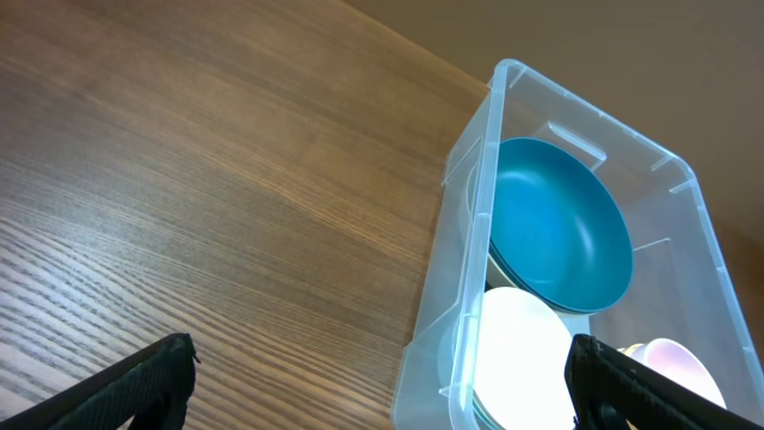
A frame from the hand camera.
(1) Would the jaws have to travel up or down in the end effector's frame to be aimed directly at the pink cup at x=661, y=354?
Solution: In the end effector's frame, the vertical direction toward the pink cup at x=661, y=354 is down.
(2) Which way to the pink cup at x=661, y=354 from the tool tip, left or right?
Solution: Right, judging by the image.
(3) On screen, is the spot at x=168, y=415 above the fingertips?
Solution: No.
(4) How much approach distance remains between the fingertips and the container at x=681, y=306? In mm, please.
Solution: Close to 242 mm.
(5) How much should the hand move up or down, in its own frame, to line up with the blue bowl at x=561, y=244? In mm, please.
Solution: The TCP, moving up or down in gripper coordinates to center on the blue bowl at x=561, y=244, needs to go 159 mm down.
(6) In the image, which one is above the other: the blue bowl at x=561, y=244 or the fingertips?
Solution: The blue bowl at x=561, y=244 appears above the fingertips in the image.
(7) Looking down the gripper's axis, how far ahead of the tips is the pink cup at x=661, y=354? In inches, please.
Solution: I'd say 5.9 in.
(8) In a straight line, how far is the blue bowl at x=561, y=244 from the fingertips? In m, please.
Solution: The blue bowl at x=561, y=244 is 0.420 m away.
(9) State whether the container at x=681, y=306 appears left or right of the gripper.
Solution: I'd say right.
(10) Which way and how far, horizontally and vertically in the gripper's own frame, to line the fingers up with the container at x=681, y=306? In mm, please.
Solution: Move the gripper 304 mm to the right and 183 mm down.
